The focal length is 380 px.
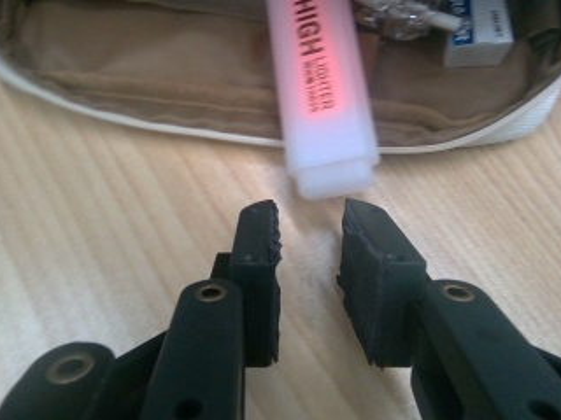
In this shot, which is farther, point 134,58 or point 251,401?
point 134,58

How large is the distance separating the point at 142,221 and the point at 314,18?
0.083 meters

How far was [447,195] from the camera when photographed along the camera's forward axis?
120 mm

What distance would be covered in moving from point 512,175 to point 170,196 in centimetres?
11.0

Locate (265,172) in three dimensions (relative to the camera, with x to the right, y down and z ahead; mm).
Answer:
(-5, -13, 127)

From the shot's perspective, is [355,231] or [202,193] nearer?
[355,231]

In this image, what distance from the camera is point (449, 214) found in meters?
0.117

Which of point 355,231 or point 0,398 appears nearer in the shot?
point 355,231

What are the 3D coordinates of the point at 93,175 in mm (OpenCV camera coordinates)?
(-65, -12, 131)

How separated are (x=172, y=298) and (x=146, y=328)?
0.037 feet

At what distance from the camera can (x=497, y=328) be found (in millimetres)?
60

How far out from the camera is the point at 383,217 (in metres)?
0.088

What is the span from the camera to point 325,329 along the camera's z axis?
108 millimetres

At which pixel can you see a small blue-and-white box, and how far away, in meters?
(479, 30), 0.114 meters

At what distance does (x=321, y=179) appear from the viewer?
0.108 meters

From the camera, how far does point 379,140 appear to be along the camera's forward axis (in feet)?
0.383

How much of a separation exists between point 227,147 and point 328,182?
0.137 ft

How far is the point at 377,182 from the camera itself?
0.123 metres
